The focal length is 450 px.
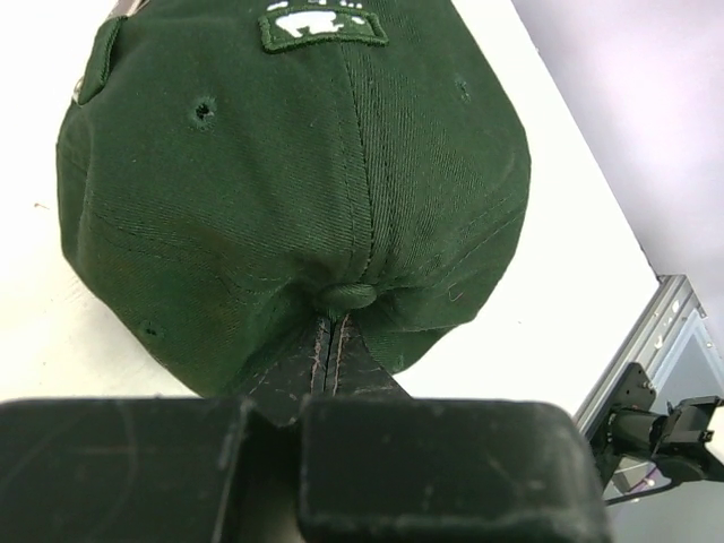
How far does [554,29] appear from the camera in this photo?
23.55 inches

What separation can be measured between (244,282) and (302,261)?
18mm

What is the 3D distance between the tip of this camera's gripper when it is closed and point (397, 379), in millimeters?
319

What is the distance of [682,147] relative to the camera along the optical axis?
594mm

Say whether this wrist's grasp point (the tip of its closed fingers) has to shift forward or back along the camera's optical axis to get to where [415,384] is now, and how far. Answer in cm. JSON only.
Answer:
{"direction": "forward", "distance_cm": 31.2}

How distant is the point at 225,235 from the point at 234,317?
3.0cm

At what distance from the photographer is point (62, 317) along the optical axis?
0.323 meters

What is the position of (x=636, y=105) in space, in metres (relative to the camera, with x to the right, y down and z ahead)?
(0.384, -0.231, 0.596)

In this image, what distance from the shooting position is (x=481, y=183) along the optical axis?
124 mm

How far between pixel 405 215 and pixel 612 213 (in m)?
0.651

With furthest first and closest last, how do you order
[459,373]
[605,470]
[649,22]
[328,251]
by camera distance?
[605,470]
[649,22]
[459,373]
[328,251]

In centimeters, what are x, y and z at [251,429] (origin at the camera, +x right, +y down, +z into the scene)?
(-1.0, 1.5, 4.3)

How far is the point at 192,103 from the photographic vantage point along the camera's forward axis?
11.3 centimetres

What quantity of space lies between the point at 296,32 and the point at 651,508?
0.787 m

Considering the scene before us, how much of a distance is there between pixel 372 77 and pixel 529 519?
0.107m

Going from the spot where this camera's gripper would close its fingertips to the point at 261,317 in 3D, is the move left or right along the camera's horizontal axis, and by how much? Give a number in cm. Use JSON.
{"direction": "left", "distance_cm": 2.1}

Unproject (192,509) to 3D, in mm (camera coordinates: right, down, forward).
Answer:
(-11, 17, 31)

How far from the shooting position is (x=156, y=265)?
118mm

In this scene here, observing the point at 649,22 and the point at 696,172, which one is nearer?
the point at 649,22

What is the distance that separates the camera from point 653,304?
67.3 cm

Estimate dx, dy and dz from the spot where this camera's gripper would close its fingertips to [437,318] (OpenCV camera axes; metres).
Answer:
(0.034, -0.002, 0.001)

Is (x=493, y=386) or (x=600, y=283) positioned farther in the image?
(x=600, y=283)

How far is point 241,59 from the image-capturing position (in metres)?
0.114

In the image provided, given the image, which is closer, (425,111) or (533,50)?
(425,111)

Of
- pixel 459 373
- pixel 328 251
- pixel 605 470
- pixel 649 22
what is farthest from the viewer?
pixel 605 470

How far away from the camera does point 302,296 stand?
0.419ft

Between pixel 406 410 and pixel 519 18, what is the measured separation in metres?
0.691
